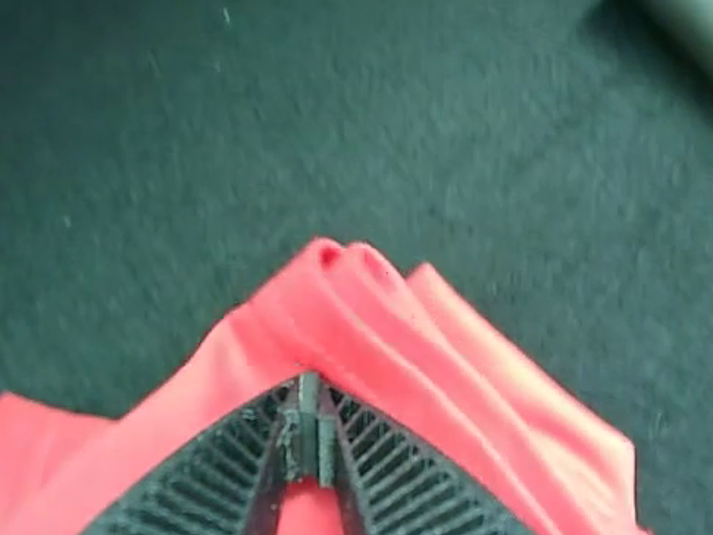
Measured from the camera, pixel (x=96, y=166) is 6 inches away.
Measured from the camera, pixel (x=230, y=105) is 6 inches away.
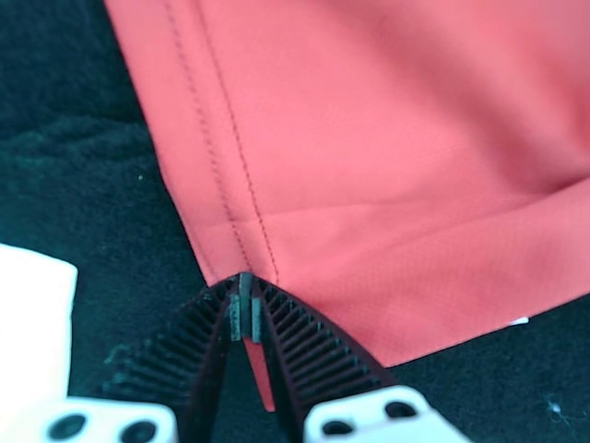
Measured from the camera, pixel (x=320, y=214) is 5 inches away.
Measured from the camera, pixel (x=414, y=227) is 5 inches away.
